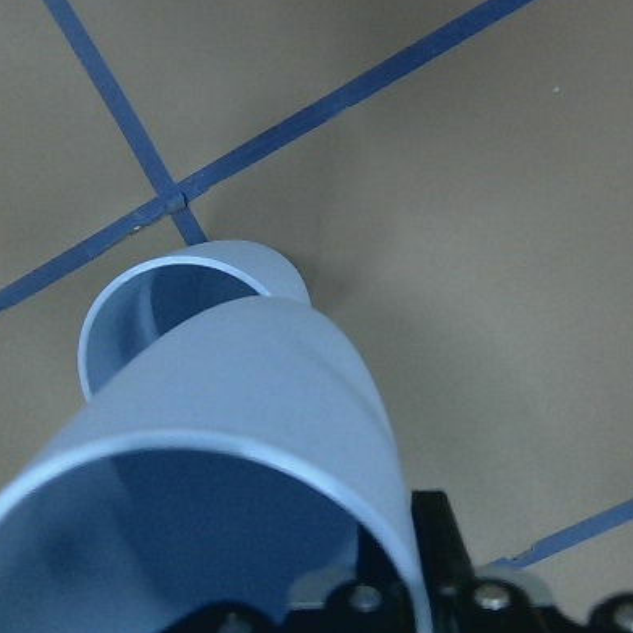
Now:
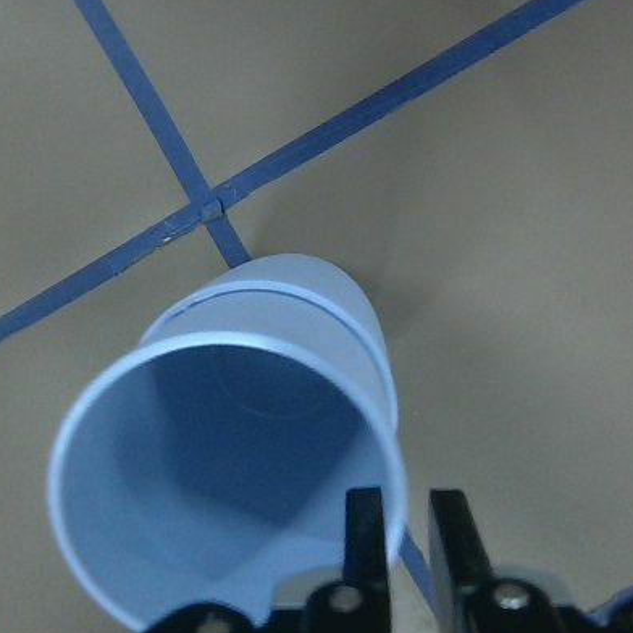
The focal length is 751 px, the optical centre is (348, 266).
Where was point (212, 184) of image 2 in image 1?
[176, 180]
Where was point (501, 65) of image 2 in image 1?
[427, 77]
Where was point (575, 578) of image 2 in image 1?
[497, 529]
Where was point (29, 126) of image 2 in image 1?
[16, 128]
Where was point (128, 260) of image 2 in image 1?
[102, 247]
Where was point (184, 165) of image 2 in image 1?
[152, 163]
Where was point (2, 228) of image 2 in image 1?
out of view
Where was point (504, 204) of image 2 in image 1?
[431, 199]
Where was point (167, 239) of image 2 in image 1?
[137, 228]
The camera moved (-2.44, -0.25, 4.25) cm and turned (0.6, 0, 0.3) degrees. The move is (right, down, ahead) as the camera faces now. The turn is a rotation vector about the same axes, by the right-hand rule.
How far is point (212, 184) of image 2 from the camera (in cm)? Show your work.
Same point in image 1: (176, 180)
Lens distortion: small
Corrected for the turn = (176, 180) rotated by (-0.6, 0, -0.3) degrees = (176, 189)
Disparity in x = 176 - 212 = -36 px
Pixels from centre = 176 - 348 = -172 px
Depth = (focal length · move right - pixels from centre · move ahead) / disparity = (751 · (-2.44) - (-172) · 4.25) / (-36) = (-1832.44 - (-731)) / (-36) = -1101.44 / (-36) = 30.6 cm
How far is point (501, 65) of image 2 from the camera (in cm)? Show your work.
Same point in image 1: (427, 77)
Lens distortion: small
Corrected for the turn = (427, 77) rotated by (-0.6, 0, -0.3) degrees = (426, 85)
Disparity in x = 426 - 501 = -75 px
Pixels from centre = 426 - 348 = 78 px
Depth = (focal length · move right - pixels from centre · move ahead) / disparity = (751 · (-2.44) - 78 · 4.25) / (-75) = (-1832.44 - 331.5) / (-75) = -2163.94 / (-75) = 28.9 cm
